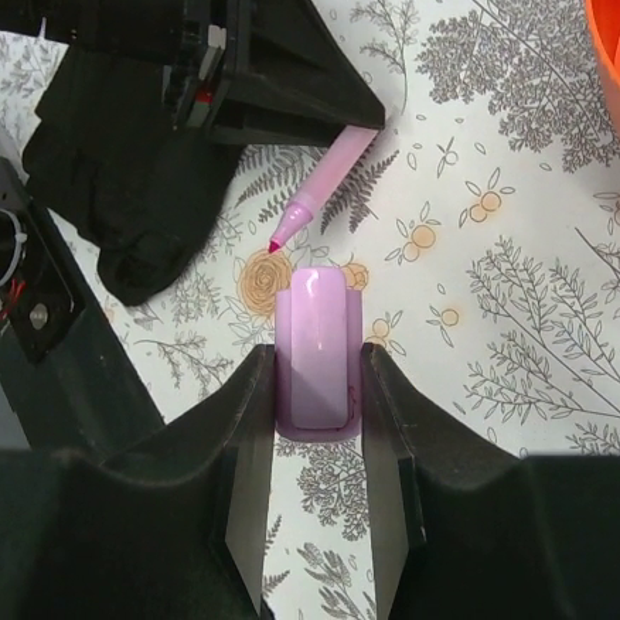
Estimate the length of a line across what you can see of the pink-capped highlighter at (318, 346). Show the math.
Physical span ≈ 4.3 cm
Endpoints: (318, 268), (318, 440)
Apparent span = 440 − 268 = 172 px
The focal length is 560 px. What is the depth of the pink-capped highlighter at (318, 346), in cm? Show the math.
Depth = focal length × physical span ÷ apparent span = 560 × 4.3 ÷ 172 = 14.0 cm
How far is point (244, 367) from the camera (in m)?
0.123
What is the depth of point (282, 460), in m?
0.304
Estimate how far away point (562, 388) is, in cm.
23.8
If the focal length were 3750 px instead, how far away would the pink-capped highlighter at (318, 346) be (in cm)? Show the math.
Depth = focal length × physical span ÷ apparent span = 3750 × 4.3 ÷ 172 = 93.8 cm
